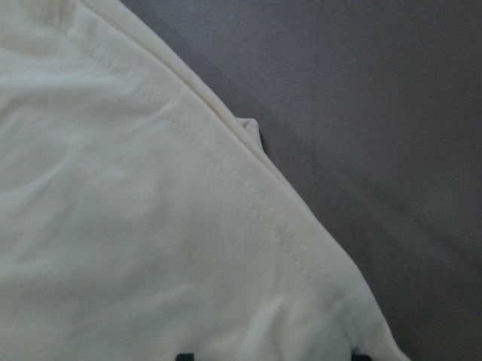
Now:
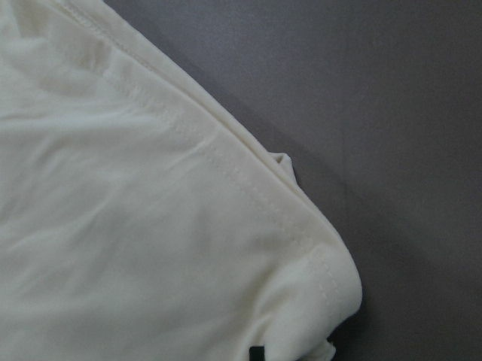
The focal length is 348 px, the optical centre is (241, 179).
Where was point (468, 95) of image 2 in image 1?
[445, 62]
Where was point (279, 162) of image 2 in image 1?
[245, 126]
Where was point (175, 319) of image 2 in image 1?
[128, 288]
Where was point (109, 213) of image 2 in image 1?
[65, 177]
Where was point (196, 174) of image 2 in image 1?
[158, 138]
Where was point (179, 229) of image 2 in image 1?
[138, 195]
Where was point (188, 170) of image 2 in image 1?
[150, 133]
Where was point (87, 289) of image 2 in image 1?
[37, 255]
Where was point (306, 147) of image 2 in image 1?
[275, 113]
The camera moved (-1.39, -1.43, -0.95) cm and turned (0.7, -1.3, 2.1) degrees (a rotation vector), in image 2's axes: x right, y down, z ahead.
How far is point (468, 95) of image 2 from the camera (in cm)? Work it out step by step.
In image 1: (445, 62)
Lens distortion: small
Corrected for the turn = (445, 62) rotated by (-0.7, 1.3, -2.1) degrees = (450, 58)
Shift in y = 58 - 95 = -37 px
Pixels from centre = 58 - 179 = -121 px
Depth = (focal length * move down - pixels from centre * move ahead) / shift = (348 * (-1.43) - (-121) * (-0.95)) / (-37) = (-497.64 - 114.95) / (-37) = -612.59 / (-37) = 16.6 cm
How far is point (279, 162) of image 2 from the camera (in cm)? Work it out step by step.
In image 1: (245, 126)
Lens distortion: small
Corrected for the turn = (245, 126) rotated by (-0.7, 1.3, -2.1) degrees = (251, 130)
Shift in y = 130 - 162 = -32 px
Pixels from centre = 130 - 179 = -49 px
Depth = (focal length * move down - pixels from centre * move ahead) / shift = (348 * (-1.43) - (-49) * (-0.95)) / (-32) = (-497.64 - 46.55) / (-32) = -544.19 / (-32) = 17.0 cm
